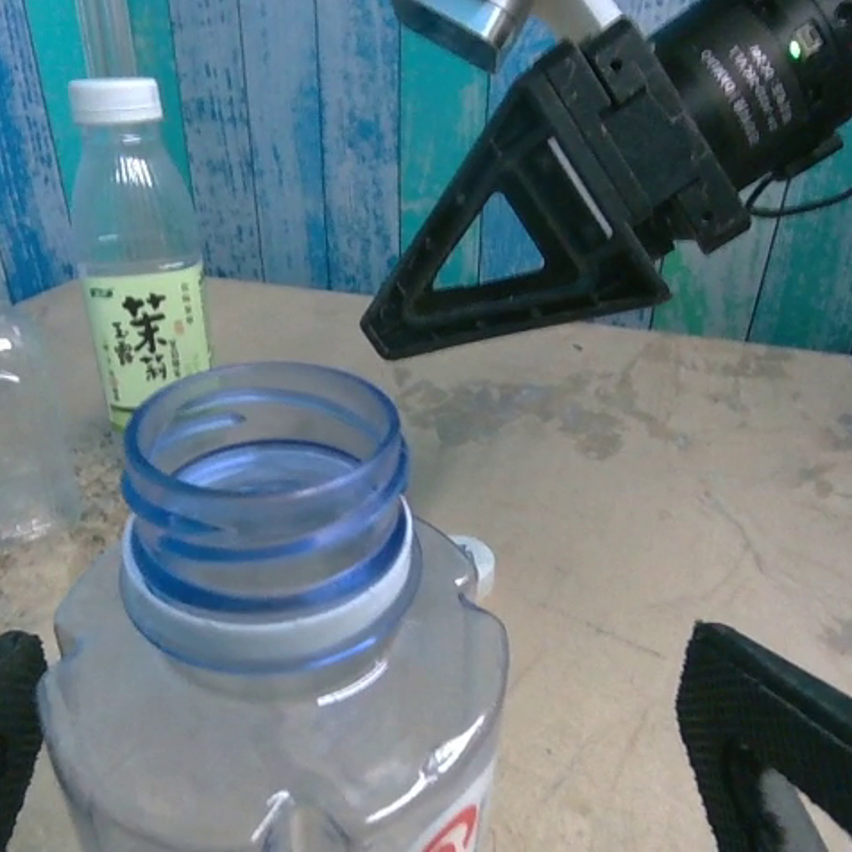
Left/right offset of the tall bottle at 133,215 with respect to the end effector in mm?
Left: 108 mm.
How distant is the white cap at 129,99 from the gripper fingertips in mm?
298 mm.
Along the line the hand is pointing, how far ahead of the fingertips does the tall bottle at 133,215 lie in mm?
267 mm.
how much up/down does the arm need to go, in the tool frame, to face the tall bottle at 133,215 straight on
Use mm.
Up: 11 mm.
